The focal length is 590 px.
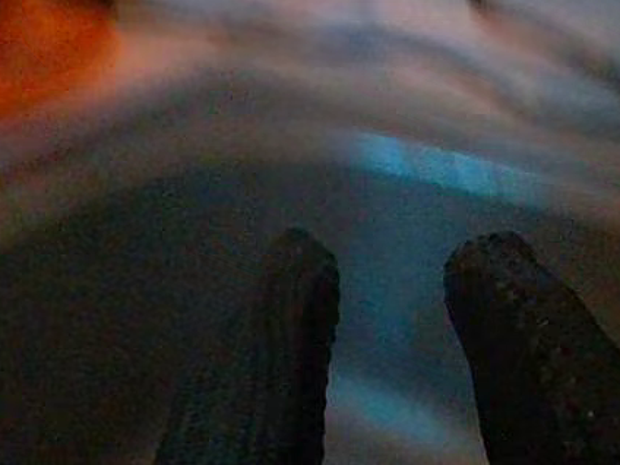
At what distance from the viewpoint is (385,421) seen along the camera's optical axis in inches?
13.01

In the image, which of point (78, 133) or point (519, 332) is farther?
point (78, 133)

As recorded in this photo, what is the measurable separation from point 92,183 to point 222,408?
0.204 metres

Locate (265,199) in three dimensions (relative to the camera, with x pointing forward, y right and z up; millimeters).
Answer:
(290, -22, 16)

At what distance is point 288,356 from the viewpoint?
0.069 meters

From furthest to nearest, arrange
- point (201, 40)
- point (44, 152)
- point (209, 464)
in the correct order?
1. point (201, 40)
2. point (44, 152)
3. point (209, 464)

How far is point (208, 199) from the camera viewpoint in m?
0.278

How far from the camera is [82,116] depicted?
0.289 m

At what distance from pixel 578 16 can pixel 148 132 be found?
0.220 meters

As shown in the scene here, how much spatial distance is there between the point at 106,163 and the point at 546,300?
22.2cm

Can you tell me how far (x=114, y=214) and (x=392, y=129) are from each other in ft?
0.458

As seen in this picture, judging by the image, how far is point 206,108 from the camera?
12.20 inches

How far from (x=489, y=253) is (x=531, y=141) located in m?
0.227

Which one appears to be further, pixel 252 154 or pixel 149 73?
pixel 149 73

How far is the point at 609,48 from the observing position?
0.284 m

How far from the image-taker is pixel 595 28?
28.3cm

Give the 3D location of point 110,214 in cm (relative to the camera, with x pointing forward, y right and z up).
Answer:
(24.9, -8.2, 0.8)

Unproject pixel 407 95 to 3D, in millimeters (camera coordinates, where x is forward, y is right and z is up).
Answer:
(332, 55, 78)

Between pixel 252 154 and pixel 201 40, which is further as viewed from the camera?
pixel 201 40

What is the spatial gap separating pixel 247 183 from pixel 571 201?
14.9cm

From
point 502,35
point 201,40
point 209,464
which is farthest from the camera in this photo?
point 201,40

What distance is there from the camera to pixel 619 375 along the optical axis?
0.064 m

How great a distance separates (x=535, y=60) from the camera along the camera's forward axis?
302 millimetres
